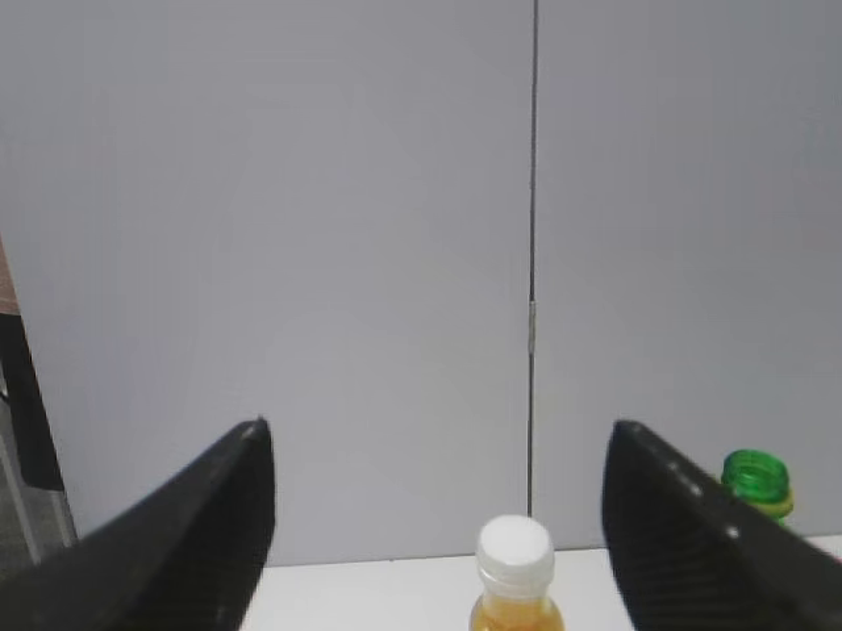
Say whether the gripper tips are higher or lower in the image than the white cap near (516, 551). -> higher
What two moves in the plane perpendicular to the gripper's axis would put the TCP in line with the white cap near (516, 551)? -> right 4.0 centimeters; down 14.6 centimeters
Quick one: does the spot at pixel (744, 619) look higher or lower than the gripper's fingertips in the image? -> lower
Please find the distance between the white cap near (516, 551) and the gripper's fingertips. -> 20.8 centimeters
